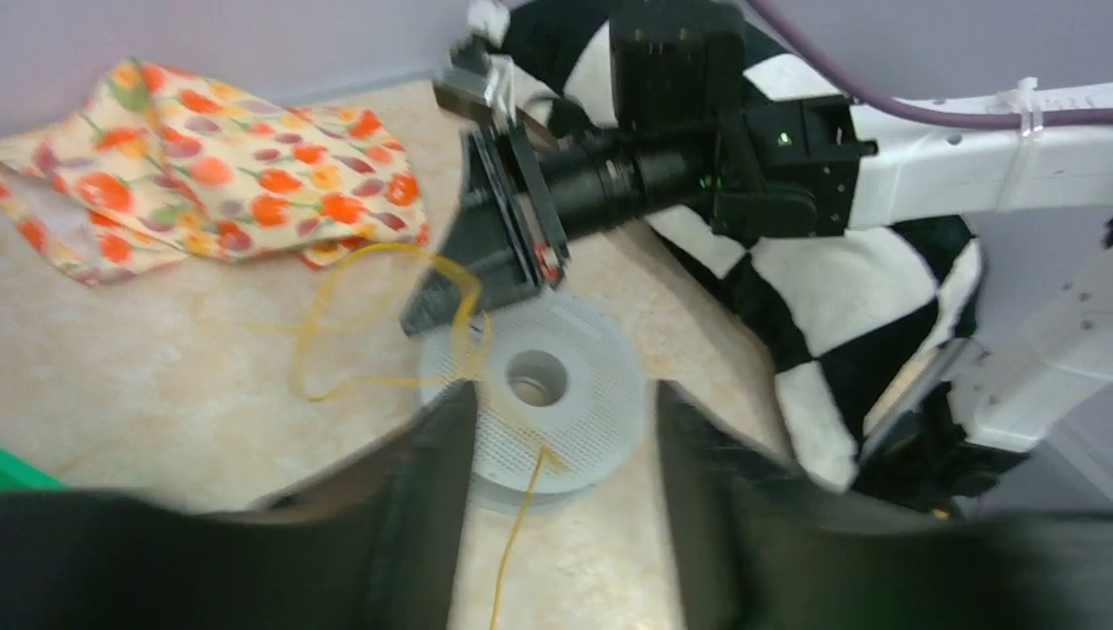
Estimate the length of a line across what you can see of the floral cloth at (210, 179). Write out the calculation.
True span ~ 17.5 cm
Opposite edges: (203, 77), (217, 258)
Apparent span = sqrt((217 - 203)**2 + (258 - 77)**2) = 182 px
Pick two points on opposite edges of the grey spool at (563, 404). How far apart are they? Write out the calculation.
True span ~ 19.2 cm
Opposite edges: (553, 507), (574, 297)
Apparent span = sqrt((574 - 553)**2 + (507 - 297)**2) = 211 px
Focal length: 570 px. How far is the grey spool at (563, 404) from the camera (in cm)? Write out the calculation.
Distance = focal length * true span / apparent span = 570 * 19.2 / 211 = 51.9 cm
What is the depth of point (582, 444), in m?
0.465
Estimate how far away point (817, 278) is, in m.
0.562
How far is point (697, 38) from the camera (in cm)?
27.4
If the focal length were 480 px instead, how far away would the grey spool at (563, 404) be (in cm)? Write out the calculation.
Distance = focal length * true span / apparent span = 480 * 19.2 / 211 = 43.7 cm
